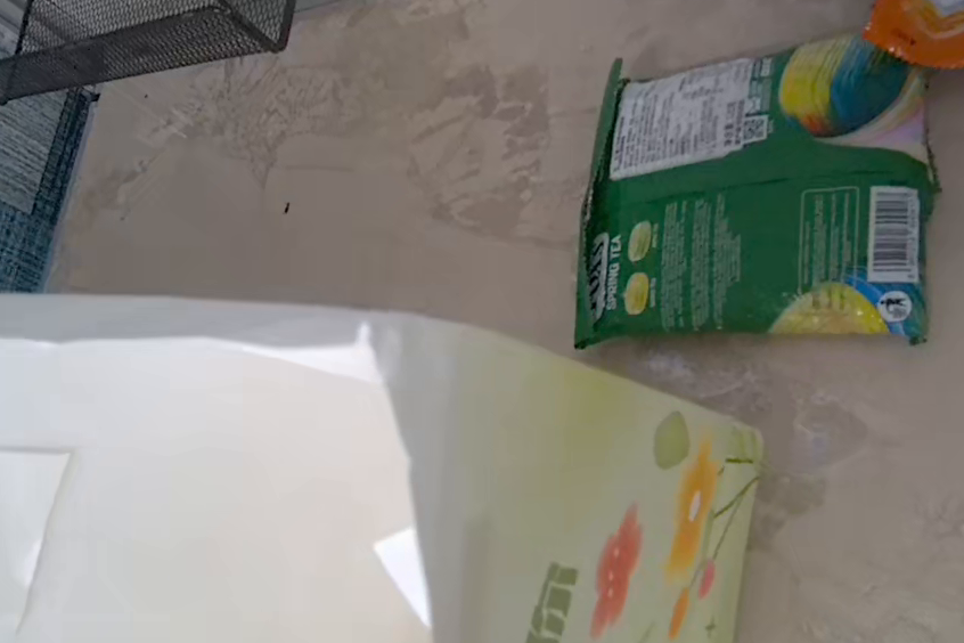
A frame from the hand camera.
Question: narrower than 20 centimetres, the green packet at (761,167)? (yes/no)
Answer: yes

